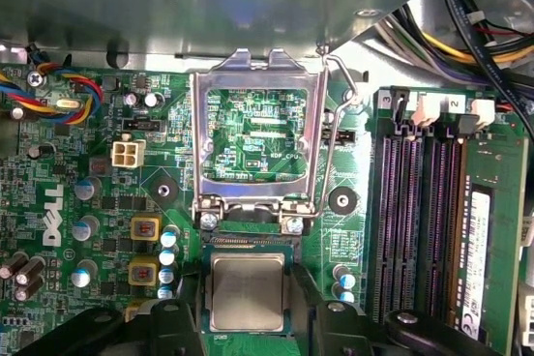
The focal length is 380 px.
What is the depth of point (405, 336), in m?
0.098
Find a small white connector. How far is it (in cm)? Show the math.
Pixel: (425, 114)
Edges: (425, 95), (425, 126)
Span in pixels = 126 - 95 = 31 px
Actual span ≈ 1.2 cm
Distance = focal length * actual span / span in pixels = 380 * 1.2 / 31 = 14.7 cm
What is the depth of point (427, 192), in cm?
15.5
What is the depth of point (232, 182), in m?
0.157
